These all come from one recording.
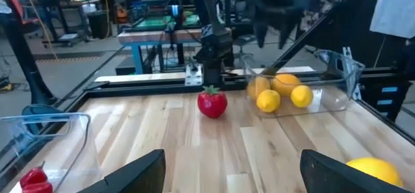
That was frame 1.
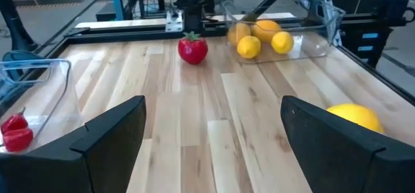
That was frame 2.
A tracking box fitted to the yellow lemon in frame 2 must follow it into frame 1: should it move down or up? down
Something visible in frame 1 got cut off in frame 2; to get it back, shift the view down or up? up
